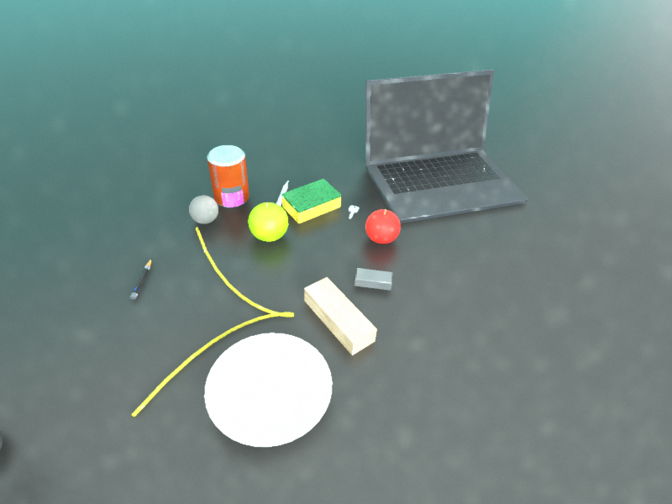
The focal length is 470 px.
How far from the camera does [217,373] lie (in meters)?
0.682

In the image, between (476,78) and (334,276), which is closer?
(334,276)

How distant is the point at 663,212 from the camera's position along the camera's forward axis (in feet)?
3.435

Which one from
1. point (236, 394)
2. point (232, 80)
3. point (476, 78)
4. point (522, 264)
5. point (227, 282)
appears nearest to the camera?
point (236, 394)

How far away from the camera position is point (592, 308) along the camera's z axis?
0.837m

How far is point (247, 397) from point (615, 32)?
2.047 meters

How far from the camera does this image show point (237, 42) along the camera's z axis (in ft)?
5.412

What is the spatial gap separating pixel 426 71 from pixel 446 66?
88 mm

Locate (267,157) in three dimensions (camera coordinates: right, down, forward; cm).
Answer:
(-16.5, -22.7, 113.9)

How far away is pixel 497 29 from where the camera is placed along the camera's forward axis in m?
1.855

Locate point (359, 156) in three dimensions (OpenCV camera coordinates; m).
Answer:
(0.056, -0.233, 1.159)

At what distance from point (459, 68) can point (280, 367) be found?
125.7 cm

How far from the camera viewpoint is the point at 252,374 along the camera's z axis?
0.709m

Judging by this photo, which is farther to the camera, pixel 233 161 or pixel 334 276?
pixel 233 161

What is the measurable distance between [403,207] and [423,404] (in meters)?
0.443

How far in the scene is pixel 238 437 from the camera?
24.23 inches

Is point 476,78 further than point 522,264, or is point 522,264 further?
point 476,78

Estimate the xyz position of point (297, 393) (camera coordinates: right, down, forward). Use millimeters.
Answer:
(-56, 206, 690)

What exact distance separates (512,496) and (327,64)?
1347 mm

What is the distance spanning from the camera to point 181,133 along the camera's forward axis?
3.934 ft

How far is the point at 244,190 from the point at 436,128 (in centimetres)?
47.6

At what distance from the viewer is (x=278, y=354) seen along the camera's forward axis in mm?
724

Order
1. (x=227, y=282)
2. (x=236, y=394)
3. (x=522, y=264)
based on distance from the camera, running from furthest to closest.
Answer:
(x=522, y=264) > (x=227, y=282) > (x=236, y=394)
